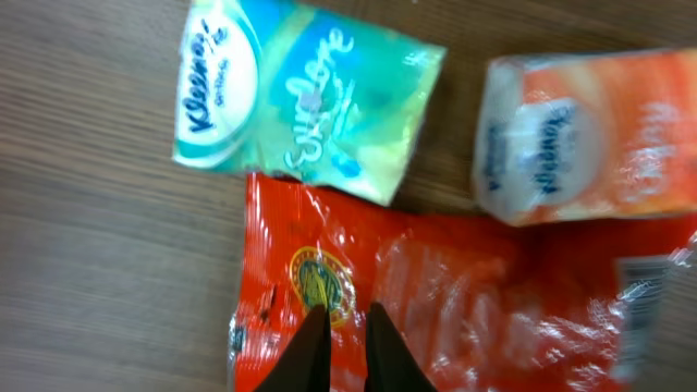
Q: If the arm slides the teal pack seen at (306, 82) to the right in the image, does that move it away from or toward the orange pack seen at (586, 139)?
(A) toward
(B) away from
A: (A)
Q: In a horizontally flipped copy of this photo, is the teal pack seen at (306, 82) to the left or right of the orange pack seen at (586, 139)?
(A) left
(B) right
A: (B)
